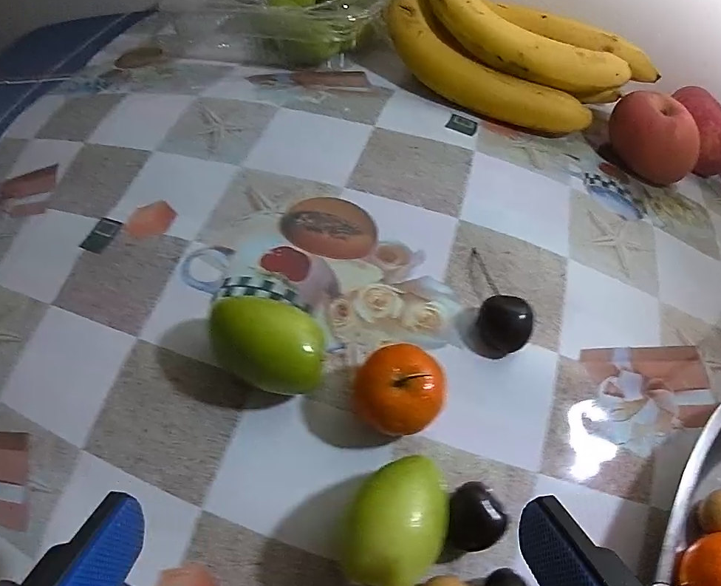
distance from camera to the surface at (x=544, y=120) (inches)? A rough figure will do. Maybe 11 inches.
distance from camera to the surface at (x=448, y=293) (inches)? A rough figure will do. Maybe 9 inches.
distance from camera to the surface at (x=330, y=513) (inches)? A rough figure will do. Maybe 7 inches.
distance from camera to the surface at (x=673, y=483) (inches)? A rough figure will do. Maybe 7 inches.
